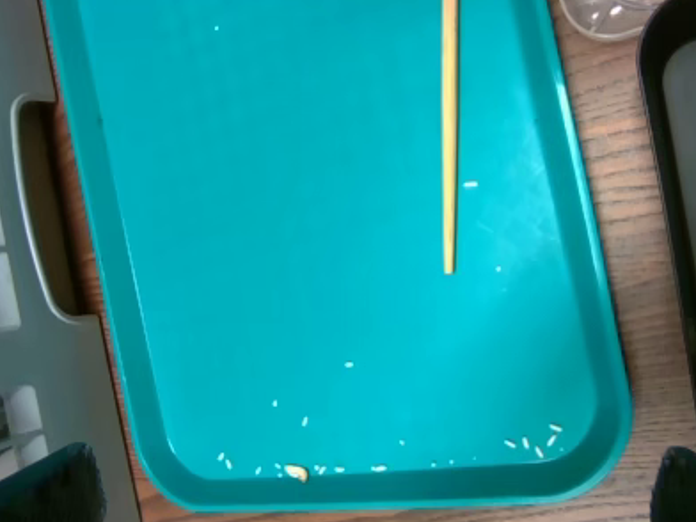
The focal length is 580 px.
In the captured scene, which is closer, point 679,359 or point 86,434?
point 679,359

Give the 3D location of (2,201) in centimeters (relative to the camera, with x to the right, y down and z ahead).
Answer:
(-21.5, -3.7, 36.8)

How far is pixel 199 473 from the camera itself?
37.3 cm

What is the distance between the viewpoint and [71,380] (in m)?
0.384

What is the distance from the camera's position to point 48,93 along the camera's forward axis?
40.9 cm

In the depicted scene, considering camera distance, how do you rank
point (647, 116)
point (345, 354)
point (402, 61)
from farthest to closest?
point (345, 354), point (402, 61), point (647, 116)

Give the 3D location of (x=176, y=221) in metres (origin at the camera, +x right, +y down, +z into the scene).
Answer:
(-0.107, -0.025, 0.366)

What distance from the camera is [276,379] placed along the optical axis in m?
0.340

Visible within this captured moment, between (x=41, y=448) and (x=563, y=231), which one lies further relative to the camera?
(x=41, y=448)

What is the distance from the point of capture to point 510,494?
269mm

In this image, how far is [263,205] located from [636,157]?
19.6 centimetres

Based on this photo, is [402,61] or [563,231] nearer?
[563,231]

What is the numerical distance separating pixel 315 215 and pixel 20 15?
0.865 ft

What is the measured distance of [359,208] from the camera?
308 mm

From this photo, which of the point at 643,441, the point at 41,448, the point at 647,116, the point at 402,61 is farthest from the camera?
the point at 41,448

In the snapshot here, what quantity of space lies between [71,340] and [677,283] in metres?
0.360

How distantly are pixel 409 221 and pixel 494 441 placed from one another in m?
0.119

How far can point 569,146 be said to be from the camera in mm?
247

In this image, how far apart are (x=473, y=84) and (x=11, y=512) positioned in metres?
0.256

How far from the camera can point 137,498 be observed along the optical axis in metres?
0.407

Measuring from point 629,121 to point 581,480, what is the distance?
0.162 metres

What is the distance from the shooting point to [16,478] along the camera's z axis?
7.9cm

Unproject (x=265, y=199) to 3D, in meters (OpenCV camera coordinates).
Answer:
(-0.047, -0.035, 0.335)
